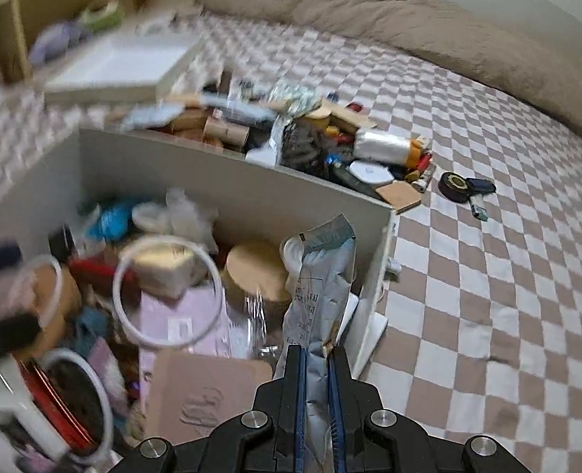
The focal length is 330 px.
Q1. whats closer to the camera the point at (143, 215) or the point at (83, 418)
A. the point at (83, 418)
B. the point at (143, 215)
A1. A.

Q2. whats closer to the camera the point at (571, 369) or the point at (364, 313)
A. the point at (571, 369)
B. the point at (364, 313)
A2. B.

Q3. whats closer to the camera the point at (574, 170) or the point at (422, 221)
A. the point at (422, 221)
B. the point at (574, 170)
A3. A.

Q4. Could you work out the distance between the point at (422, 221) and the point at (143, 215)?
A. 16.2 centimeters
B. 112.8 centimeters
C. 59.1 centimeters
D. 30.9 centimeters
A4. D.

